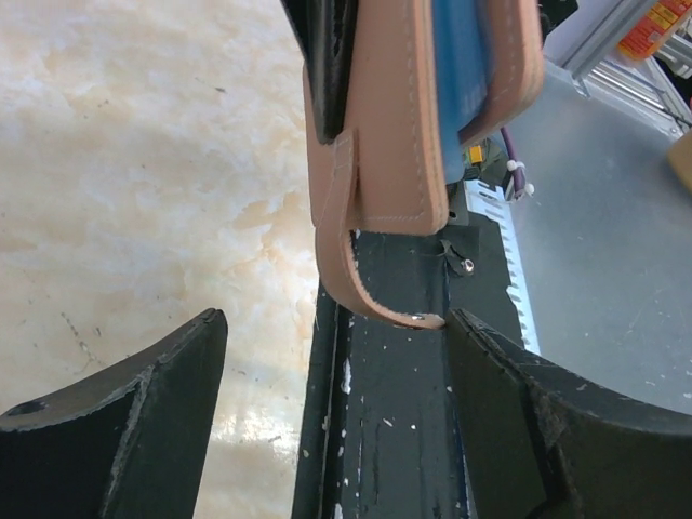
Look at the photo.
farther from camera: point (149, 383) than point (647, 238)?
no
How far is point (284, 399) from where the picture was taken?
0.208m
What margin of depth does point (277, 254) have over point (68, 294)?
0.060m
which one closer to camera, point (463, 72) or point (310, 495)?
point (463, 72)
distance point (647, 238) and point (463, 72)
0.448m
